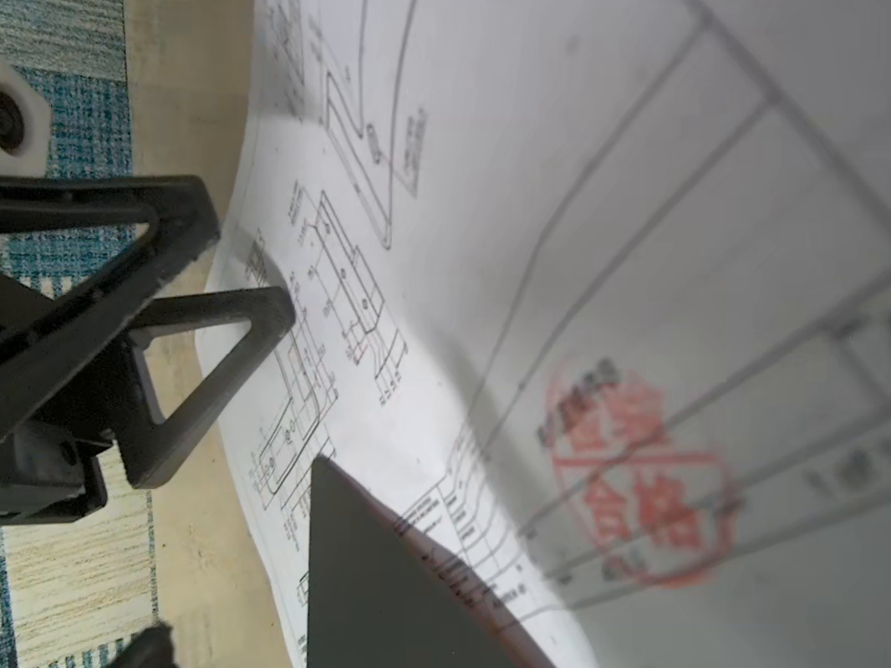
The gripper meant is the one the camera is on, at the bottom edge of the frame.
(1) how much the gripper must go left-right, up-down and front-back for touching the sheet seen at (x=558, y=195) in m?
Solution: 0.030 m right, 0.065 m up, 0.037 m forward
